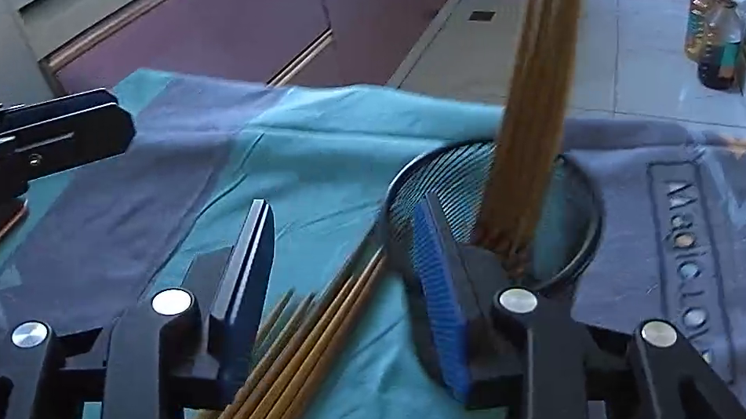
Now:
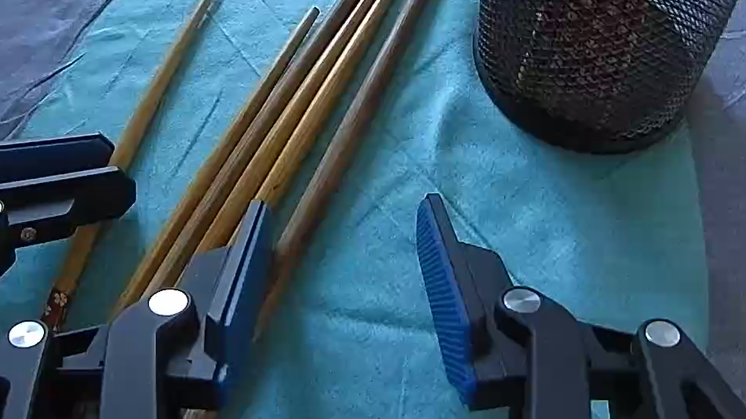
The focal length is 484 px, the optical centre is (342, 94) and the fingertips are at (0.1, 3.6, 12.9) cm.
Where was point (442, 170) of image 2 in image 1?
[379, 403]
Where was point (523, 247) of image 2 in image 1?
out of view
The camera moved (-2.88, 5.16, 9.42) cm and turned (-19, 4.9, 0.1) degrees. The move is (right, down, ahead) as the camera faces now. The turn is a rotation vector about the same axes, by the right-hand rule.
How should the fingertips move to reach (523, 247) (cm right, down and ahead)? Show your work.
Match in image 1: out of view, so can't triangulate
Estimated depth ≈ 11.5 cm
Right of the camera ≈ 4.7 cm
Down from the camera ≈ 4.0 cm
Offset = (right, down, depth) - fingertips = (4.7, 4.0, 11.5) - (0.1, 3.6, 12.9) = (4.6, 0.4, -1.4) cm
Between the fingers? maybe
